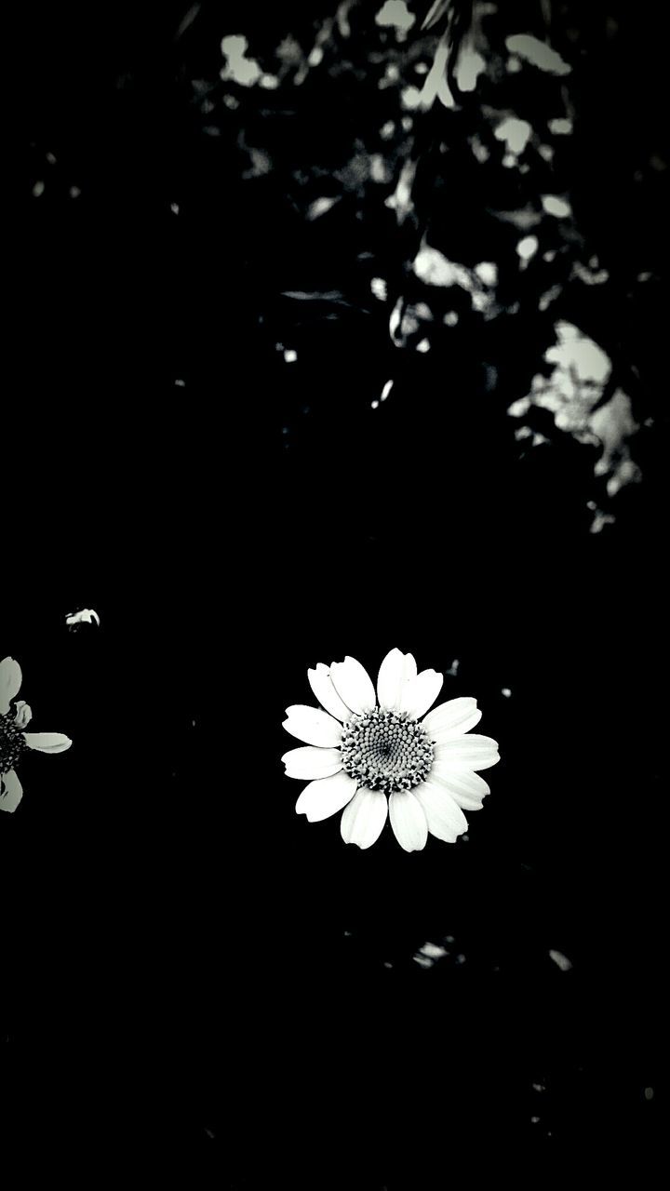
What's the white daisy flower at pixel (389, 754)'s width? 3.8 centimeters.
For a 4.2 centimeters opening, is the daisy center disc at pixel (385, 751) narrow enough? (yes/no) Yes.
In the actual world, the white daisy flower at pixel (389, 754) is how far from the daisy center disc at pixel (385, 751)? 0.1 centimeters.
